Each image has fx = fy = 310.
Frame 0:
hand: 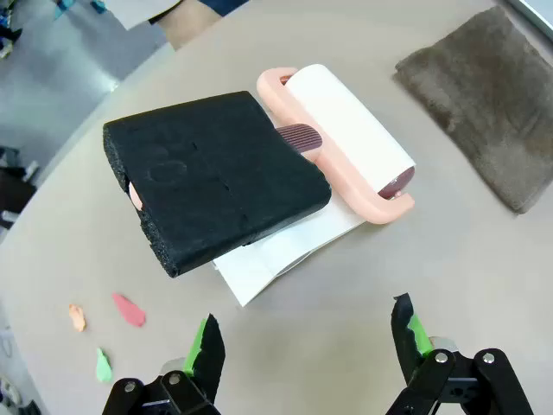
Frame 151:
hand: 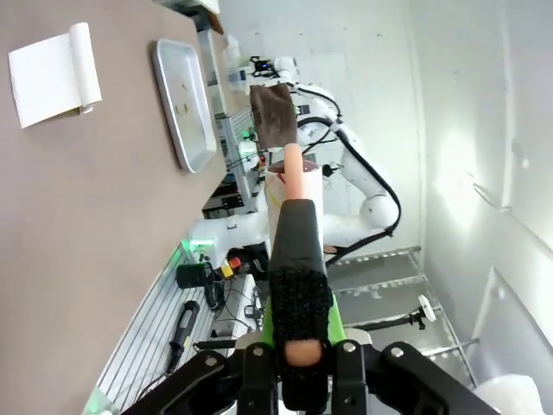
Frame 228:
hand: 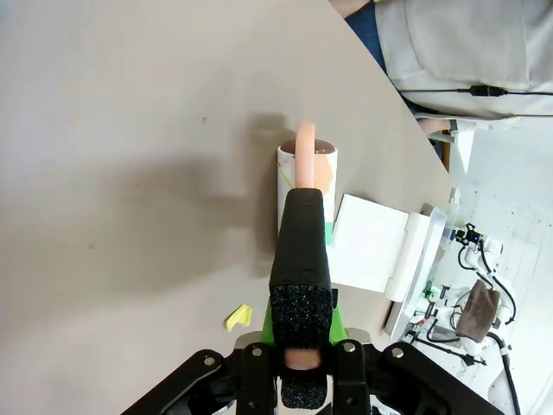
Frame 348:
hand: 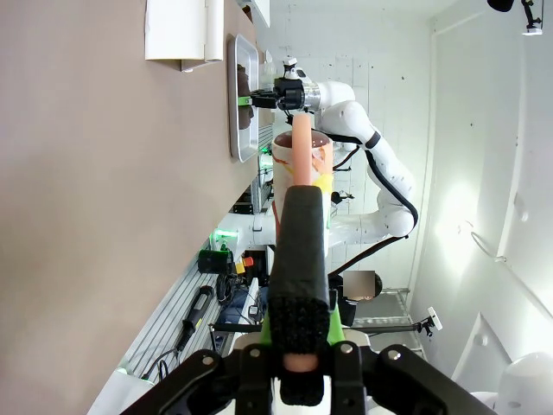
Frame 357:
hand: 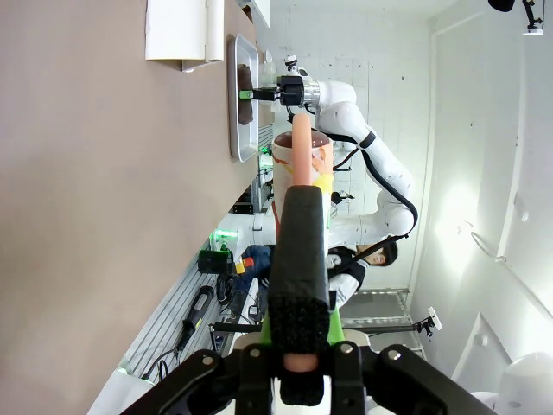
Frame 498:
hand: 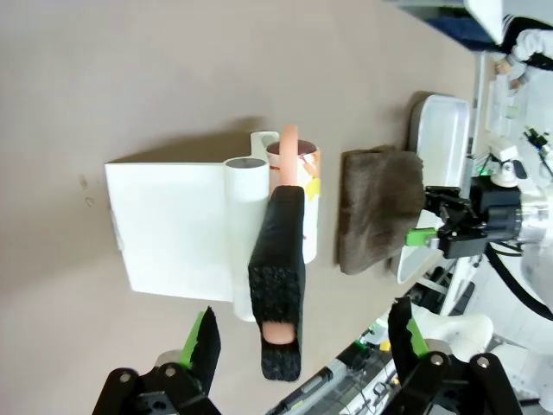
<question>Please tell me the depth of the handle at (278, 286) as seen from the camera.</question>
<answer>Approximately 11.3 cm.</answer>
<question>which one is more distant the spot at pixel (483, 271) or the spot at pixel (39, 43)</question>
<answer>The spot at pixel (483, 271).</answer>
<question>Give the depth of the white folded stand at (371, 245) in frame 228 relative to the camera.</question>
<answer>Approximately 35.2 cm.</answer>
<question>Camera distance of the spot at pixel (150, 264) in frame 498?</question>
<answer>Approximately 21.4 cm.</answer>
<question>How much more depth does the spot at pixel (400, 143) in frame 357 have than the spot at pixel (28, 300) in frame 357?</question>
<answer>Approximately 348.7 cm.</answer>
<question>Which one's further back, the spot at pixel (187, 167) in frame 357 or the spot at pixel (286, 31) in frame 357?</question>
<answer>The spot at pixel (286, 31) in frame 357.</answer>
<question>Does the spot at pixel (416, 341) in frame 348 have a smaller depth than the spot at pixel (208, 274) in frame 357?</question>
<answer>No.</answer>
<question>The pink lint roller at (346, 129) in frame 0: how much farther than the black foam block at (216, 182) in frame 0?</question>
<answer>Approximately 6.2 cm.</answer>
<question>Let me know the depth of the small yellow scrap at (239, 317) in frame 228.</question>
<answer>Approximately 26.1 cm.</answer>
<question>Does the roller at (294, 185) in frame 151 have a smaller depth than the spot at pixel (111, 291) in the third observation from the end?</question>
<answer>Yes.</answer>
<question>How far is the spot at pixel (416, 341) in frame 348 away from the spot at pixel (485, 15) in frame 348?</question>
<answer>Approximately 364.5 cm.</answer>
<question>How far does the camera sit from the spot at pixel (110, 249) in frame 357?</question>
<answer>Approximately 30.7 cm.</answer>
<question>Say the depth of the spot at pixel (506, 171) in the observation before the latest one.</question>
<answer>Approximately 198.7 cm.</answer>
